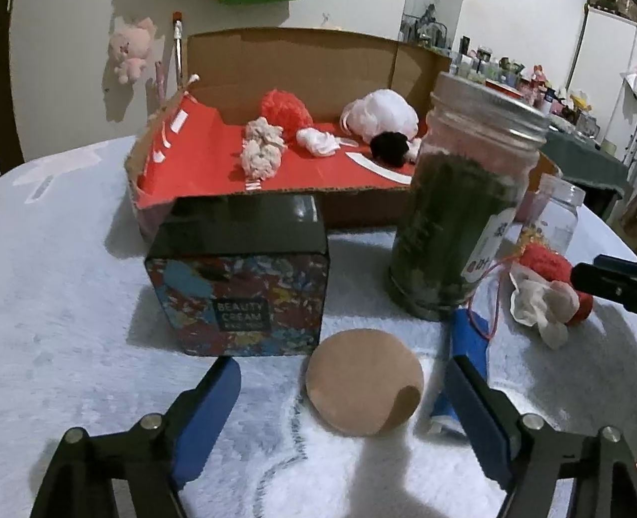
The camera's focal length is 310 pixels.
Prompt: how much deeper in the frame is the surface at <502, 43> than the surface at <300, 306>
Response: approximately 0.975 m

Prompt: Determine whether the surface at <160, 47> or the surface at <251, 203> is closer to the camera.
Response: the surface at <251, 203>

Prompt: Which of the surface at <557, 163> and the surface at <497, 506> is the camera farther from?
Response: the surface at <557, 163>

Prompt: Which is closest to the camera between the surface at <524, 53> and the tan puff at <364, 383>?
Response: the tan puff at <364, 383>

Prompt: If you stretched a string from the tan puff at <364, 383> straight to the surface at <502, 43>, how long would it be?
Response: approximately 1.805 m

